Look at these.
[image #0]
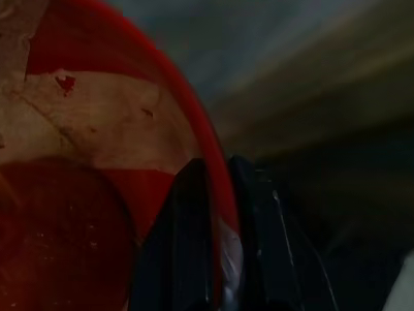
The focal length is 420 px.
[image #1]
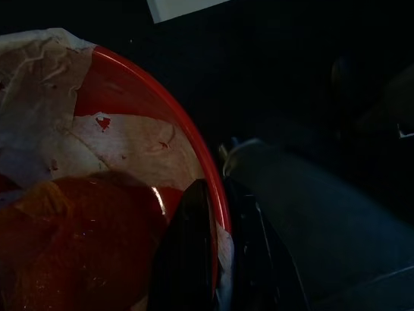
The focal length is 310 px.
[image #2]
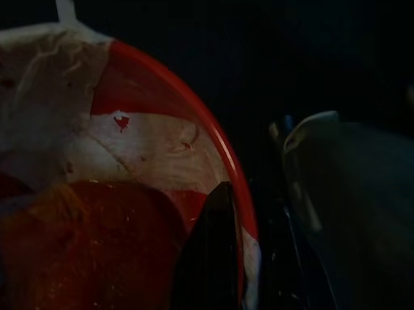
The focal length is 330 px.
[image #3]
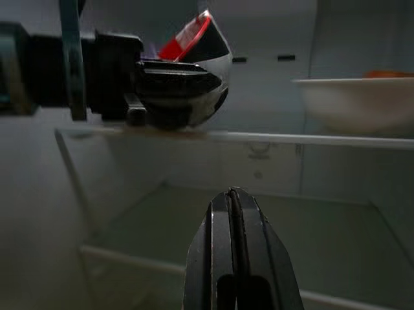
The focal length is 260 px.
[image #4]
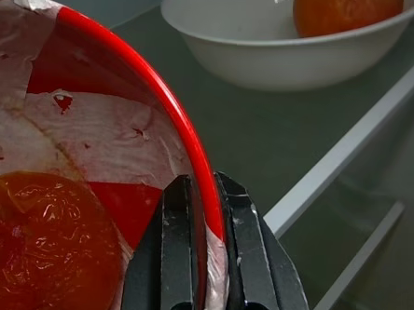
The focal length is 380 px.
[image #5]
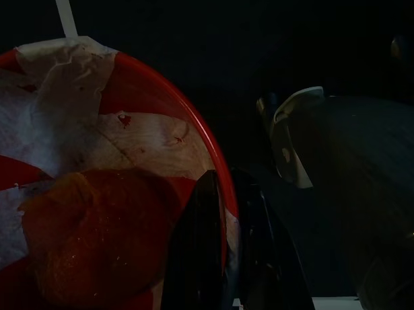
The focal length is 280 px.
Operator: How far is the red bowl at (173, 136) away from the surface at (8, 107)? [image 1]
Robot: About 2.5 inches.
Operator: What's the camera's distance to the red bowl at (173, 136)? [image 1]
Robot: Its depth is about 4.8 inches.
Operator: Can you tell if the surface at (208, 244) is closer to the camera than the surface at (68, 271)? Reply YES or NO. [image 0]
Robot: YES.
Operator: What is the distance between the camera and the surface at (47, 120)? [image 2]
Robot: The surface at (47, 120) sits about 4.9 inches away.
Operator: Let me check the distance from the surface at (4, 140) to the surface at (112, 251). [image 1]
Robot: Close to 2.7 inches.
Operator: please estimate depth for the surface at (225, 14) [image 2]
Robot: Approximately 22.6 inches.
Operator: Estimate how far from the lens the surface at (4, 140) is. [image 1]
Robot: Close to 5.1 inches.
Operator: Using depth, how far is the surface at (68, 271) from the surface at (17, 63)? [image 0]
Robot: 2.5 inches
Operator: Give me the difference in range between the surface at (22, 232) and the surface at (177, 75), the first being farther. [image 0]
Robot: Looks like 1.9 inches.
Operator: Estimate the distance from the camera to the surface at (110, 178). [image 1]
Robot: I'd estimate 5.7 inches.
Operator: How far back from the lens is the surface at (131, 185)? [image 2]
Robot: Around 5.3 inches.
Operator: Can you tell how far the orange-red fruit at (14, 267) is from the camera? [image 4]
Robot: The camera is 4.4 inches from the orange-red fruit at (14, 267).
